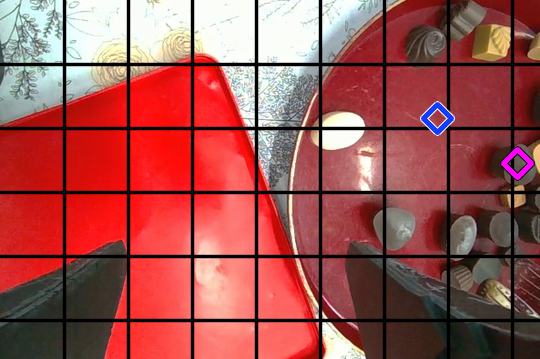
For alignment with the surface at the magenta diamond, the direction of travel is right.
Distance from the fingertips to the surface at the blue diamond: 23.6 centimetres.
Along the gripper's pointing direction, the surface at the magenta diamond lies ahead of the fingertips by 14.0 centimetres.
